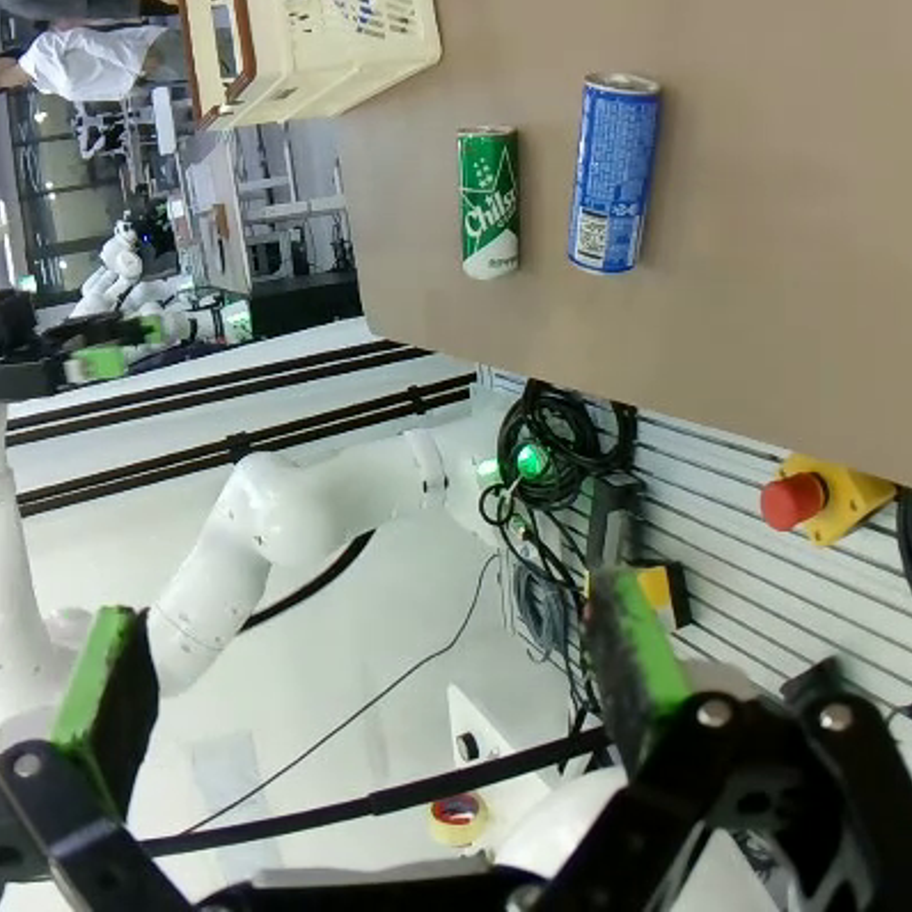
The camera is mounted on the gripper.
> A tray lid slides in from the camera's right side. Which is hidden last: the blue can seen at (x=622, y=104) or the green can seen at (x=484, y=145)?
the green can
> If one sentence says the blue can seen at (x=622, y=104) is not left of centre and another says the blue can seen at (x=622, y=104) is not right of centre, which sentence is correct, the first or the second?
the first
